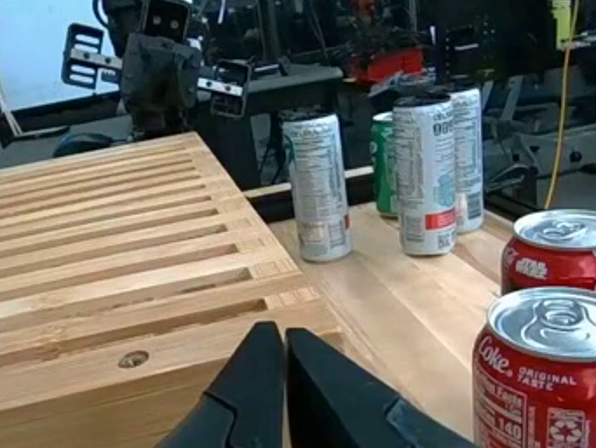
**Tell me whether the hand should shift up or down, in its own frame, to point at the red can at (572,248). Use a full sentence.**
To aim directly at the red can at (572,248), the end effector must shift, in its own frame, down.

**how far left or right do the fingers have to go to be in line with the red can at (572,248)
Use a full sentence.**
The sideways correction needed to align the end effector with the red can at (572,248) is 149 mm right.

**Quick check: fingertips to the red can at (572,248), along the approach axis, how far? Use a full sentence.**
The red can at (572,248) lies ahead of the gripper tips, along the gripper axis, by 158 mm.

